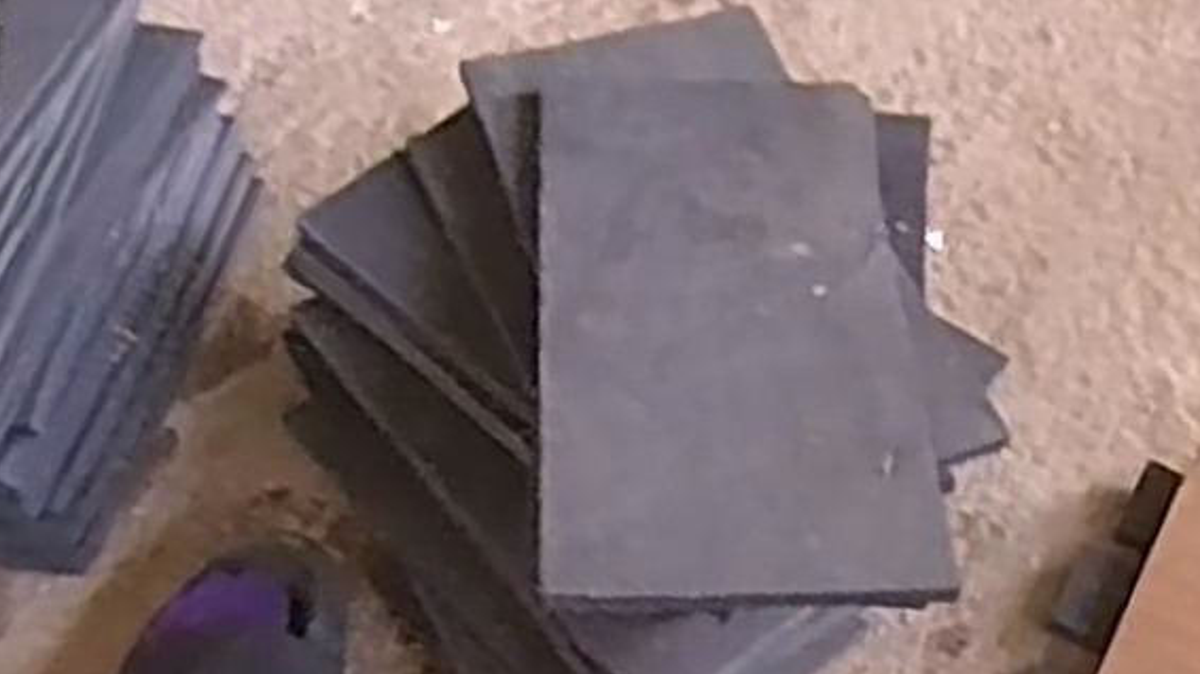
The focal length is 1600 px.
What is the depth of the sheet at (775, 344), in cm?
70.1
